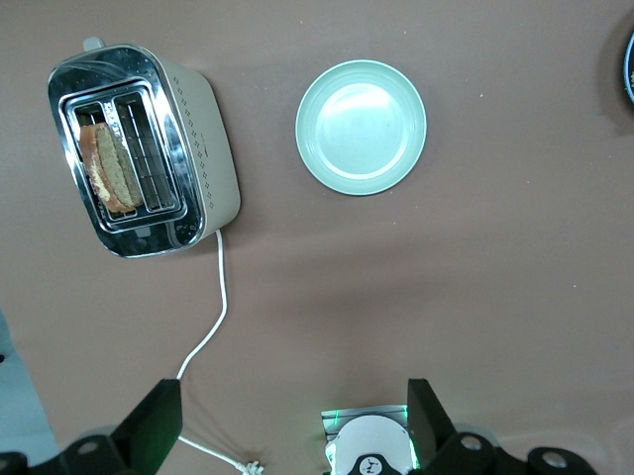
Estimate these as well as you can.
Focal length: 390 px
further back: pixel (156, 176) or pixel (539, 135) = Pixel (539, 135).
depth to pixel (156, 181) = 47.7 cm.
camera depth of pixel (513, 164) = 60.0 cm.
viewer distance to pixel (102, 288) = 71.4 cm.
